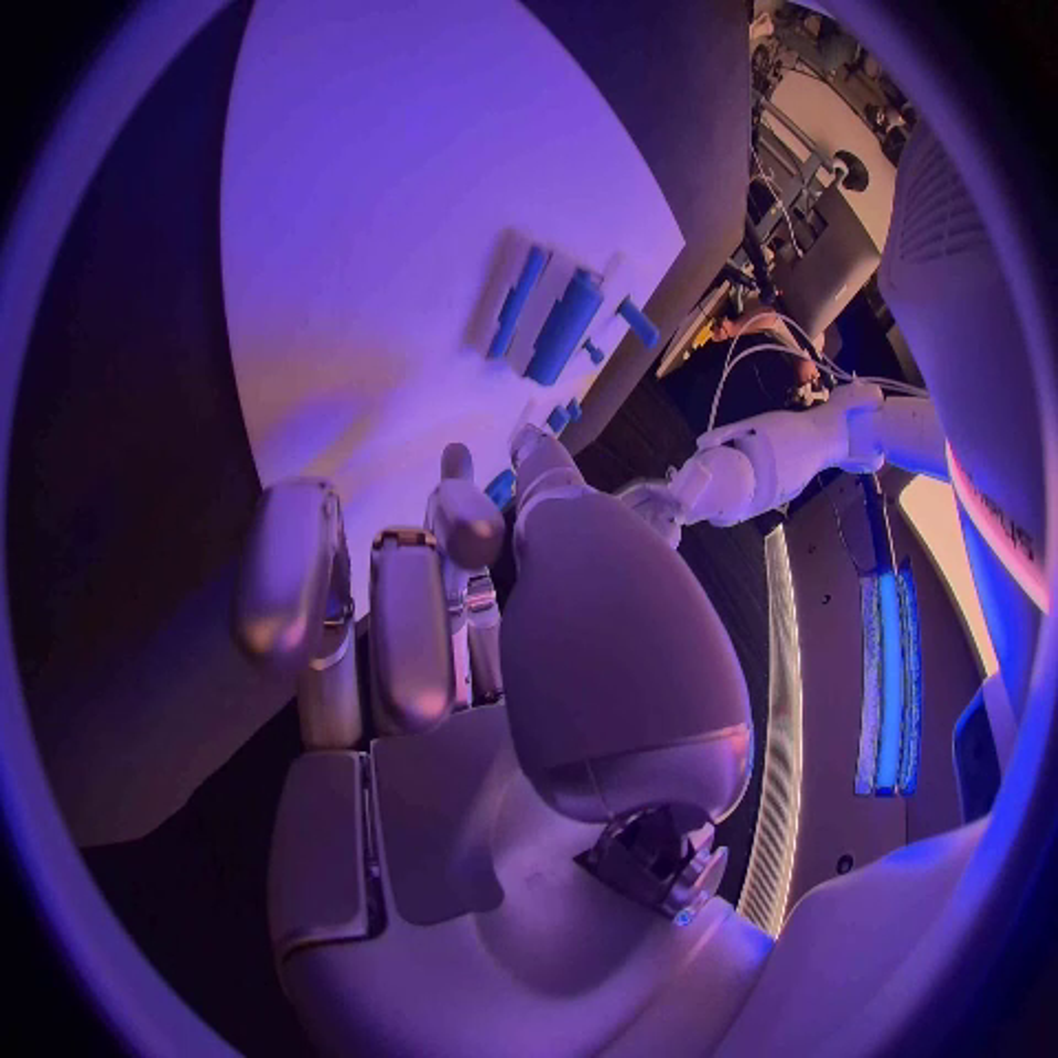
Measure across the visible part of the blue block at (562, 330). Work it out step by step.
Actual span ≈ 5.9 cm
Edges: (534, 380), (592, 278)
Apparent span = √((592 − 534)² + (380 − 278)²) = 117 px
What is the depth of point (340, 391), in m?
0.103
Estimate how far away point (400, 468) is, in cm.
17.8
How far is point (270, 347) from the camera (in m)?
0.067
